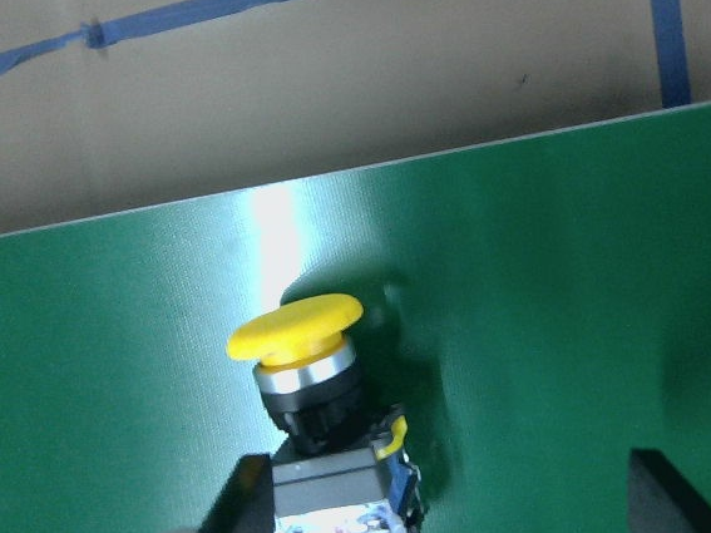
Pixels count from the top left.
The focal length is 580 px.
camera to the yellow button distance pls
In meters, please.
~0.160 m.
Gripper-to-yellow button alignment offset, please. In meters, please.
Left 0.041 m; up 0.035 m.
